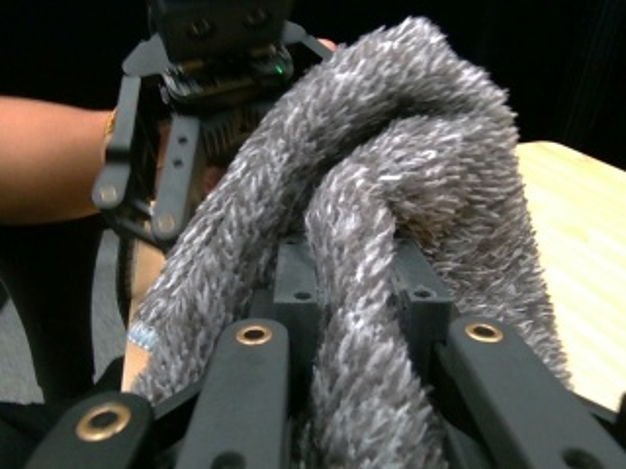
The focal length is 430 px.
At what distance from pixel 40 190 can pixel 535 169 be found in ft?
1.767

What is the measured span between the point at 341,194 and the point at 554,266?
34.9 centimetres

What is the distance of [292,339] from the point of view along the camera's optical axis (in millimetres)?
75

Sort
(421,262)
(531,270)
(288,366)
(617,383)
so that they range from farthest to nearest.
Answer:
(617,383) → (531,270) → (421,262) → (288,366)

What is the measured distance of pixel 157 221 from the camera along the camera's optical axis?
12.7 cm

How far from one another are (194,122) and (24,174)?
21.8cm

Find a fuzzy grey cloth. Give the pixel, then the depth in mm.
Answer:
(384, 196), 87 mm

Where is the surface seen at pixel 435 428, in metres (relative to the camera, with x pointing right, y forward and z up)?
(0.019, 0.067, -0.031)

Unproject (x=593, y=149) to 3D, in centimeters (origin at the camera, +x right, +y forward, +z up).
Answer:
(85.3, 129.2, 25.9)

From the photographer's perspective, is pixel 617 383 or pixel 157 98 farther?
pixel 617 383

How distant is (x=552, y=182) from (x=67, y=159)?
0.505 meters

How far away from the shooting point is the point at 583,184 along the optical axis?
0.504m

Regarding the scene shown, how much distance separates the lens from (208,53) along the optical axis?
15.6 cm

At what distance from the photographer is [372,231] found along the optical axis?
0.082 metres

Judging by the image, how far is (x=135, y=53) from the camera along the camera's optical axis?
16.3 cm

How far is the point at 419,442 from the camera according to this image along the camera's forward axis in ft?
0.212

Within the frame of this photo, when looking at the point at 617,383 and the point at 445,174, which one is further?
the point at 617,383

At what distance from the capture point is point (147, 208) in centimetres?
13.8
